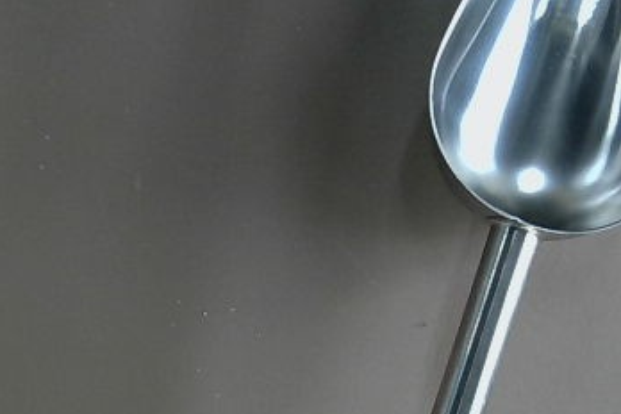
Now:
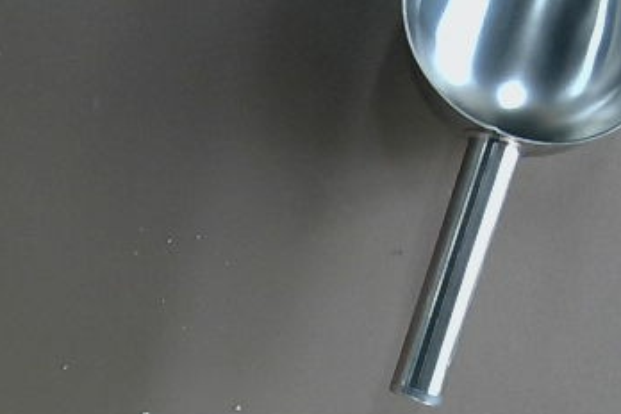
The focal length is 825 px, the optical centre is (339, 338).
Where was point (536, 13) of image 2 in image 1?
[555, 100]
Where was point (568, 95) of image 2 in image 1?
[584, 180]
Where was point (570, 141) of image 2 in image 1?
[585, 230]
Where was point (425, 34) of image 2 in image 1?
[450, 126]
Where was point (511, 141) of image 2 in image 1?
[530, 230]
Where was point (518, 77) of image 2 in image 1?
[537, 163]
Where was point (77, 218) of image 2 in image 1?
[118, 292]
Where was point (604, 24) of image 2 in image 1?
[619, 112]
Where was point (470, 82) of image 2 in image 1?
[491, 170]
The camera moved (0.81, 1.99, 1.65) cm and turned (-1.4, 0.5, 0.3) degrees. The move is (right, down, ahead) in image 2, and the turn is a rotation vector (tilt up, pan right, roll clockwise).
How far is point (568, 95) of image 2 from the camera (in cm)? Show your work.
Same point in image 1: (584, 180)
Lens distortion: small
Corrected for the turn = (584, 180) rotated by (1.4, -0.5, -0.3) degrees = (577, 158)
Shift in y = 158 - 95 = 63 px
Pixels from centre = 158 - 338 = -180 px
Depth = (focal length * move down - pixels from centre * move ahead) / shift = (825 * 1.99 - (-180) * 1.65) / 63 = (1641.75 - (-297)) / 63 = 1938.75 / 63 = 30.8 cm
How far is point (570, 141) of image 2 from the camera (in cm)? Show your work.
Same point in image 1: (585, 230)
Lens distortion: small
Corrected for the turn = (585, 230) rotated by (1.4, -0.5, -0.3) degrees = (577, 208)
Shift in y = 208 - 141 = 67 px
Pixels from centre = 208 - 338 = -130 px
Depth = (focal length * move down - pixels from centre * move ahead) / shift = (825 * 1.99 - (-130) * 1.65) / 67 = (1641.75 - (-214.5)) / 67 = 1856.25 / 67 = 27.7 cm
